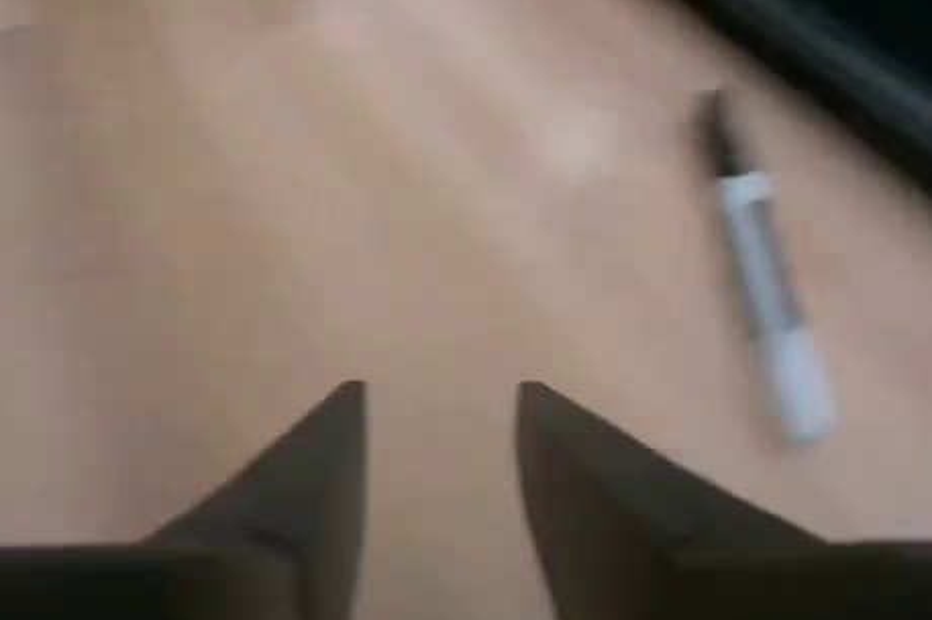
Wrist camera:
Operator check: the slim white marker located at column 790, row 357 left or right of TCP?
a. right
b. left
a
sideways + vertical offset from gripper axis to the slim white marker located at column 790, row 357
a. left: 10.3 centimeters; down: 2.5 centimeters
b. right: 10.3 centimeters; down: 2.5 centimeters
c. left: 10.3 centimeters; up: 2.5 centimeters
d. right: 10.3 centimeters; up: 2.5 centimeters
b
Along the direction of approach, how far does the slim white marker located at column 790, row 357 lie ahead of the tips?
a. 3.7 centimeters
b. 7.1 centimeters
b
